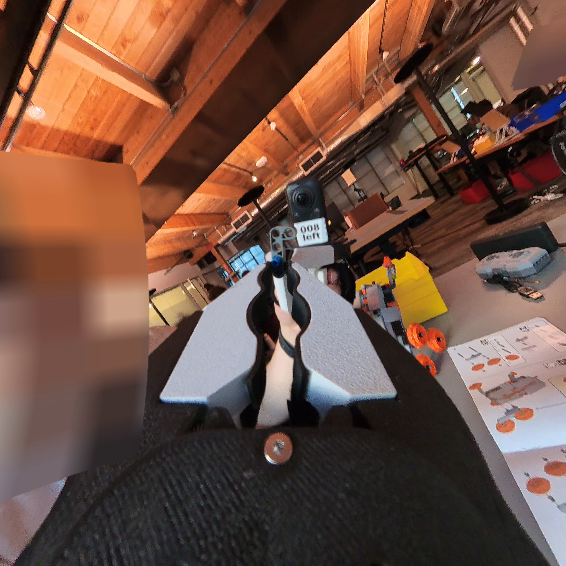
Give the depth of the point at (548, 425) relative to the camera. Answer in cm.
around 22.0 centimeters

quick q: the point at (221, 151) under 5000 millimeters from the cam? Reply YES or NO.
YES

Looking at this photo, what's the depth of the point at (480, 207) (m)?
around 3.397 meters

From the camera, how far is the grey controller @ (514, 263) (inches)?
around 16.9 inches

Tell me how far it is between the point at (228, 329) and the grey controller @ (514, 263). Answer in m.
around 0.559 meters

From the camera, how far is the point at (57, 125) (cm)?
around 245.2 centimeters

